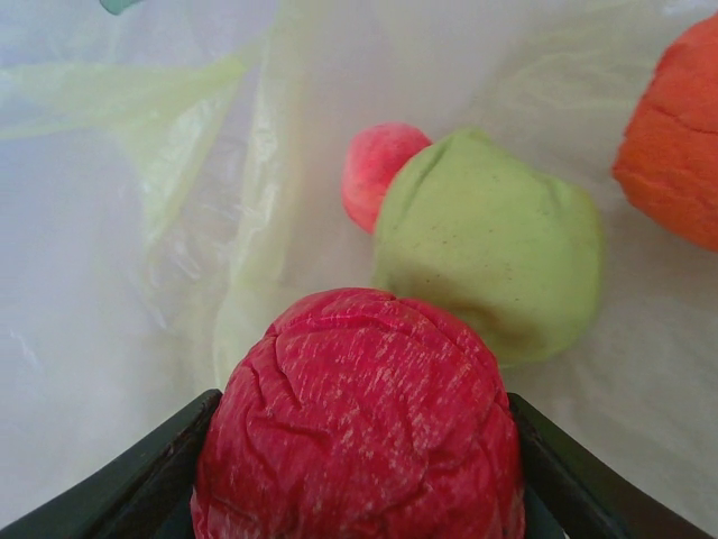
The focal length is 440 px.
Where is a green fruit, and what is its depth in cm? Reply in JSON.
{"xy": [488, 258], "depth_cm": 10.8}
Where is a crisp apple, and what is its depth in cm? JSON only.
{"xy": [359, 427], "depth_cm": 6.9}
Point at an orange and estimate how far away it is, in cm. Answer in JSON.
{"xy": [679, 146], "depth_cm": 10.4}
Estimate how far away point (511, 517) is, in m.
0.074
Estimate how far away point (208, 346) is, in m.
0.201
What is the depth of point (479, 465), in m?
0.070
